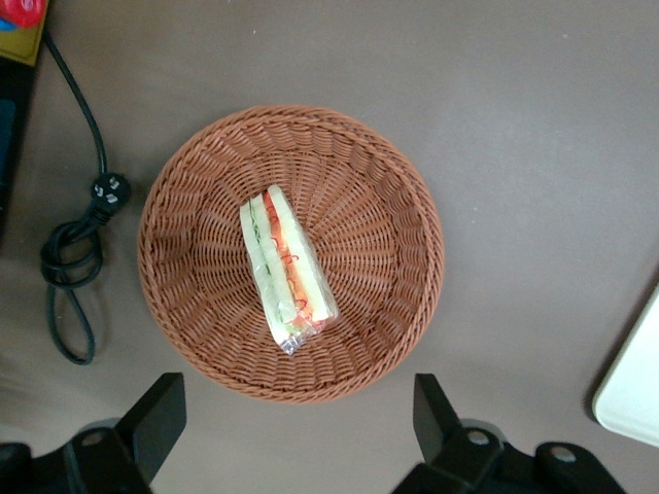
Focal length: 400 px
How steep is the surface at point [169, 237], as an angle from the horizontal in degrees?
60 deg
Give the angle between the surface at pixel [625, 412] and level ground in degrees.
2 deg
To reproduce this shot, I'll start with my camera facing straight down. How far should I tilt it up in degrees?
12 deg
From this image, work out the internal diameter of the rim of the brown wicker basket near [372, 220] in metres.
0.273 metres
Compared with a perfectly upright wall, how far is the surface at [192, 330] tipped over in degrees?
32 deg
